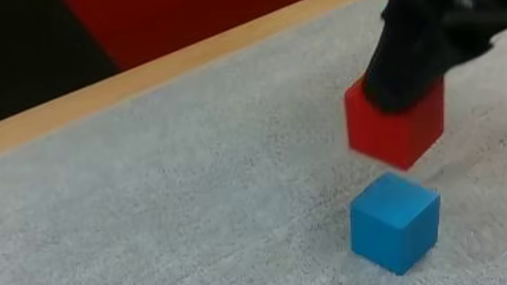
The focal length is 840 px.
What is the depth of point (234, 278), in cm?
50.4
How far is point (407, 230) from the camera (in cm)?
46.4
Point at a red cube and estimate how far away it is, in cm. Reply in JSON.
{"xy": [395, 132], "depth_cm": 43.0}
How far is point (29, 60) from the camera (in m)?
0.921
